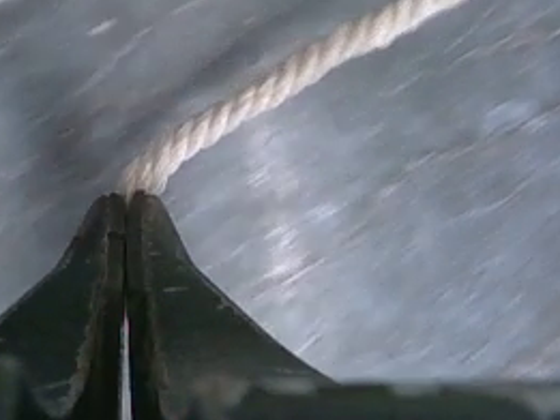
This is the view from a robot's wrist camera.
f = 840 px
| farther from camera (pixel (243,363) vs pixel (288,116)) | pixel (288,116) |
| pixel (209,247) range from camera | 0.168 metres |
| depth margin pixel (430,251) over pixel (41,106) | 0.027 metres |
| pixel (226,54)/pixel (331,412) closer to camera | pixel (331,412) |
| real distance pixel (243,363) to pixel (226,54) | 0.089 metres |
